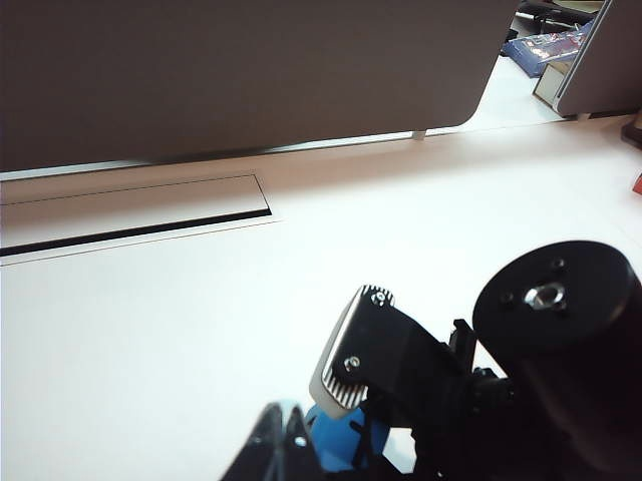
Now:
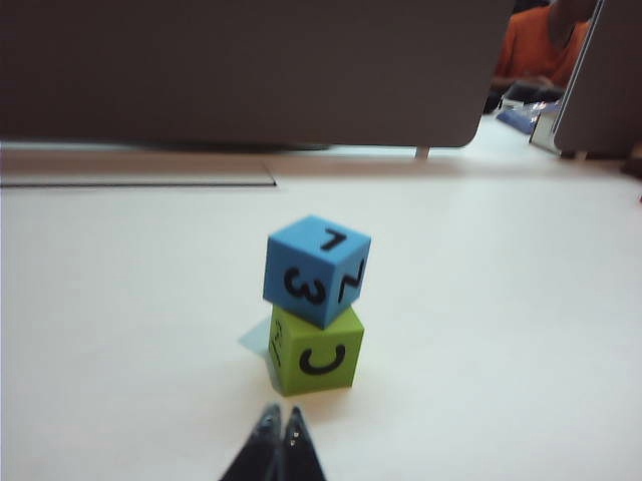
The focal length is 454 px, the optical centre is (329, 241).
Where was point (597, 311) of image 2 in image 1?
hidden
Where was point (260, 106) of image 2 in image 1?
[248, 115]
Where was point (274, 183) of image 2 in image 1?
[268, 210]
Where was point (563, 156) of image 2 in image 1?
[564, 118]
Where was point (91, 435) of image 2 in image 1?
out of view
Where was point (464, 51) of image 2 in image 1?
[469, 35]
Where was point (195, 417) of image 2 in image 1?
out of view
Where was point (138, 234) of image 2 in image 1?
[144, 312]
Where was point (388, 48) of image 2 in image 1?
[385, 43]
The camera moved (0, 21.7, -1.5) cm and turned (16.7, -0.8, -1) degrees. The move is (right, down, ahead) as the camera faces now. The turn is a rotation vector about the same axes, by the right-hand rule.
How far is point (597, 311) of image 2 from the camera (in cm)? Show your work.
Same point in image 1: hidden, so can't triangulate
Depth ≈ 45.6 cm
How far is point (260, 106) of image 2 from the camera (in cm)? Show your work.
Same point in image 1: (248, 115)
Lens distortion: small
Corrected for the turn = (248, 115) rotated by (-16.7, 0.8, 1) degrees = (258, 249)
Parallax in y = 249 − 106 = 143 px
Pixels from centre = 249 − 241 = 8 px
Depth = (focal length × move down − pixels from centre × move ahead) / parallax = (454 × 21.7 − 8 × (-1.5)) / 143 = (9851.8 − (-12)) / 143 = 9863.8 / 143 = 69.0 cm
